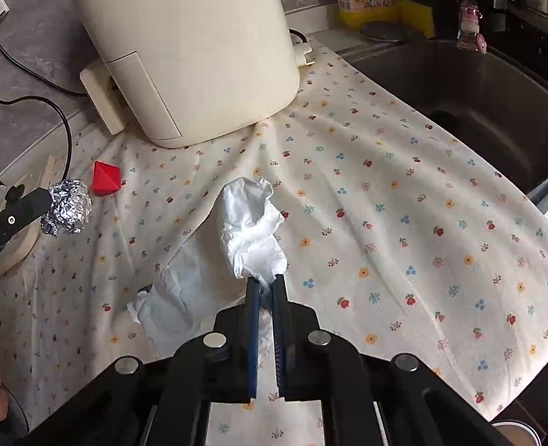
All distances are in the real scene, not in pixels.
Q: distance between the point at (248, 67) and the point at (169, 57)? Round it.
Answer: 0.08 metres
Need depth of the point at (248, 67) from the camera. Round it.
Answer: 0.25 metres
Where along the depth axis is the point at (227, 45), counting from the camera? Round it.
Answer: 0.22 metres
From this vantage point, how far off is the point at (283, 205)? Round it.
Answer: 0.24 metres
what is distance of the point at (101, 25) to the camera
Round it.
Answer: 0.18 metres
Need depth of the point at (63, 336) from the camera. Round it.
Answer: 0.21 metres
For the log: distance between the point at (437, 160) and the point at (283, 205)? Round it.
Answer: 0.14 metres
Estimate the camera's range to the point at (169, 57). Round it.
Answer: 0.22 metres
